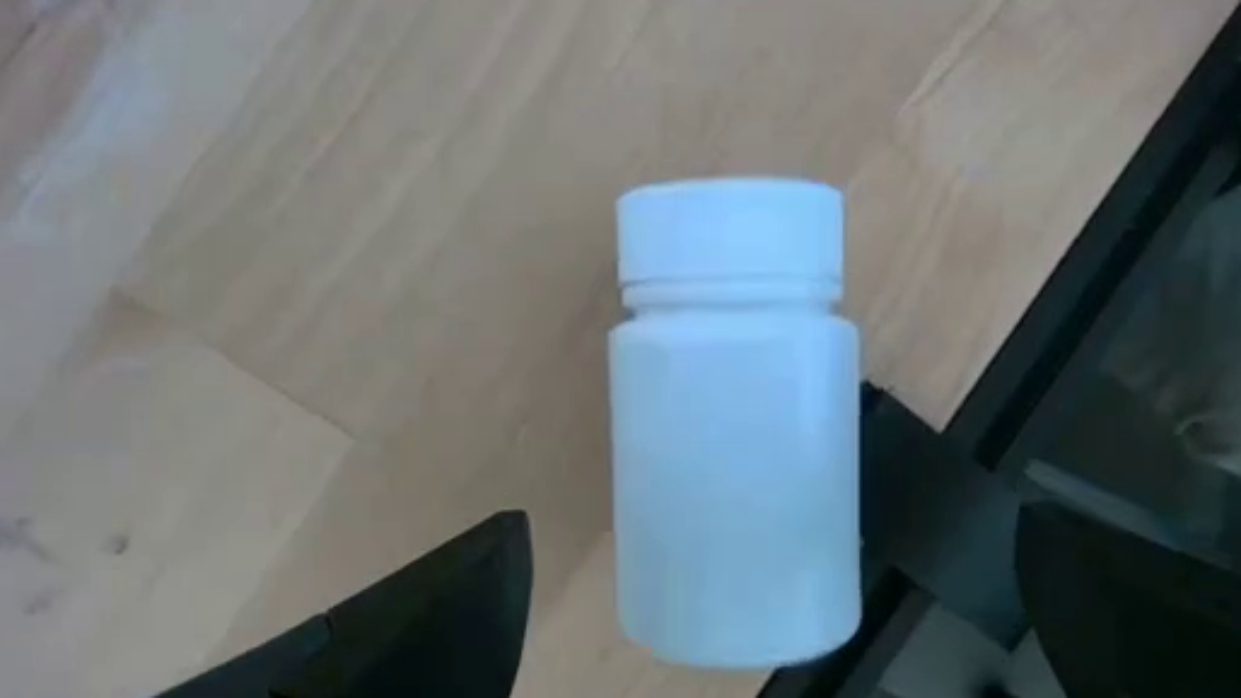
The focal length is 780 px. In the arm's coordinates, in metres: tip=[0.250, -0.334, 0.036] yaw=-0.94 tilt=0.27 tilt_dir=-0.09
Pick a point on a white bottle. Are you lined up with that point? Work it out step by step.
White bottle: at (735, 373)
Going straight down, the gripper lands at: (764, 525)
Offset right in the image ~ -0.004 m
Offset up in the image ~ 0.022 m
Image right, in the arm's axes = (cos(yaw), sin(yaw)) = (cos(-0.94), sin(-0.94)) = (0.590, -0.808)
Image up, in the arm's axes = (-sin(yaw), cos(yaw)) = (0.808, 0.590)
Move = offset right * image right + offset up * image up = -0.004 * (0.590, -0.808) + 0.022 * (0.808, 0.590) = (0.015, 0.016) m
New position = tip + move = (0.250, -0.334) + (0.015, 0.016) = (0.265, -0.318) m
Distance to move = sqrt(0.015**2 + 0.016**2) = 0.022 m
Lined up (within 0.02 m)? 0.022 >= 0.02, so no
